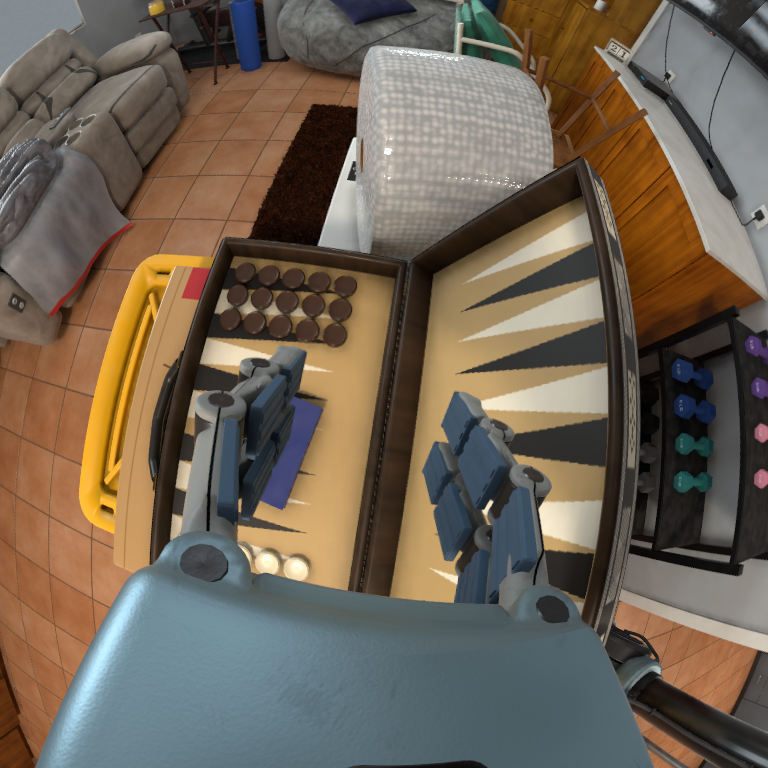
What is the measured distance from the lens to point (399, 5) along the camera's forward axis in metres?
1.139

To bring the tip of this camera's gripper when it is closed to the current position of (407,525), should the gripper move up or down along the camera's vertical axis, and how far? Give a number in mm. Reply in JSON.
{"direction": "down", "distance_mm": 135}

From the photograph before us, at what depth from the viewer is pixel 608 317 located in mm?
184

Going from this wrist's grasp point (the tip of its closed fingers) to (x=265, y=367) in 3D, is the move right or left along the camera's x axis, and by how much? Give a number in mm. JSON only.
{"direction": "left", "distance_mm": 35}

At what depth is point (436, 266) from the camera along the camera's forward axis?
421 millimetres

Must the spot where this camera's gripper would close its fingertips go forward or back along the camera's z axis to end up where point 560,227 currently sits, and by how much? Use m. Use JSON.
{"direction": "forward", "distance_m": 0.121}

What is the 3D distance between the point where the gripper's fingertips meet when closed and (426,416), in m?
0.241

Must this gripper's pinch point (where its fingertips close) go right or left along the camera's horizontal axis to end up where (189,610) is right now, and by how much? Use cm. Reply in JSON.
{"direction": "left", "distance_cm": 1.9}

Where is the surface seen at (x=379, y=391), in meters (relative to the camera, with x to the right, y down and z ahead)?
(-0.005, 0.009, 0.410)

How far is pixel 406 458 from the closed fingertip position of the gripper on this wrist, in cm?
24.7

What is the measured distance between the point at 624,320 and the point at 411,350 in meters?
0.253

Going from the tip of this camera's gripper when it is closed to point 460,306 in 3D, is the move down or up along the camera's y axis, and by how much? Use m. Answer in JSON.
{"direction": "up", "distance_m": 0.108}

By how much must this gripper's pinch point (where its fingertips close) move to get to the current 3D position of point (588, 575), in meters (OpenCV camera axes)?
(0.143, 0.106, 0.031)

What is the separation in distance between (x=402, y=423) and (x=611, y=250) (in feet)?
0.902

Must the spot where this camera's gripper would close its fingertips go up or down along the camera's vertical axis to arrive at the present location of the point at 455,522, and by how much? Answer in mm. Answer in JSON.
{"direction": "down", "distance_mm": 30}

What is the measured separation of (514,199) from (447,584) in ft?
1.217

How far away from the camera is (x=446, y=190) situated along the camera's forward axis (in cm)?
51.4

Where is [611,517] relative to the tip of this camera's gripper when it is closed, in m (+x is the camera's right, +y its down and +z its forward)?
(0.134, 0.053, 0.007)

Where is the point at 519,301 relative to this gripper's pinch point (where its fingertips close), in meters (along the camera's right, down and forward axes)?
(0.133, -0.098, 0.152)

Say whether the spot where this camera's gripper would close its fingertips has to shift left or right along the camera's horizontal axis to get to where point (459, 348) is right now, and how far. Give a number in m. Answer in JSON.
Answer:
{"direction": "right", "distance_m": 0.087}
